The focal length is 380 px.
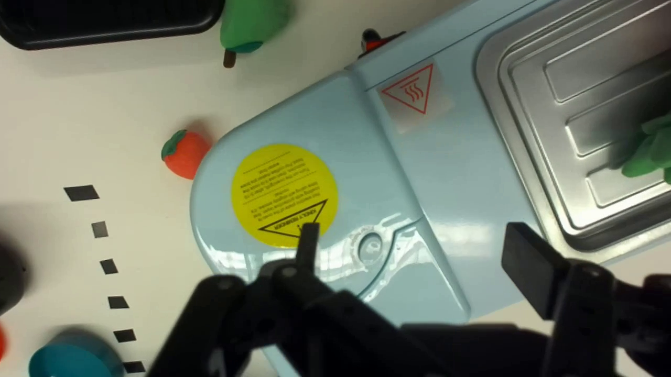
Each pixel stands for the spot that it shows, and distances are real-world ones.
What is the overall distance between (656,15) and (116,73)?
0.464 m

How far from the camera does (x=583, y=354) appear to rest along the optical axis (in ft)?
0.251

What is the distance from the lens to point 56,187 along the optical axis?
1.511ft

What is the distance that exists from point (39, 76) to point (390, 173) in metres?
0.431

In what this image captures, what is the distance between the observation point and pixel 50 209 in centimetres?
46.9

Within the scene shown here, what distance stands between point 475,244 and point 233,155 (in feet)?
0.505

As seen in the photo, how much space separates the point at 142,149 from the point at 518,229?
0.418 meters

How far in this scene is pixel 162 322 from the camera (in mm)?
503

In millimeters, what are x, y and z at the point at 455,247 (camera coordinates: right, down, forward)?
(72, 35, 234)

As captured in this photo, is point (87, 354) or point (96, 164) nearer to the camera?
point (96, 164)

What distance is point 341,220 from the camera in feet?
0.752

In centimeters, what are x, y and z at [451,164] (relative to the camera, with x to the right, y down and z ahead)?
(6.6, -1.5, 22.2)

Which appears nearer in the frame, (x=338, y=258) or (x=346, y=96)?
(x=346, y=96)

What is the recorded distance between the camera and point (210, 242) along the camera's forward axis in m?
0.242

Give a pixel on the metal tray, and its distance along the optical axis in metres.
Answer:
(608, 120), 0.218 metres

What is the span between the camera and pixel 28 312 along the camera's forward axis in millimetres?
510

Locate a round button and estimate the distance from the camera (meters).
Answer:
(370, 248), 0.233 meters

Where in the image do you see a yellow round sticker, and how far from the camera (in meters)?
[286, 188], 0.227 meters

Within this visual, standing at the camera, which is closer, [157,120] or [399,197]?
[399,197]

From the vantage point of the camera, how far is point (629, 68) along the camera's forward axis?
0.211m
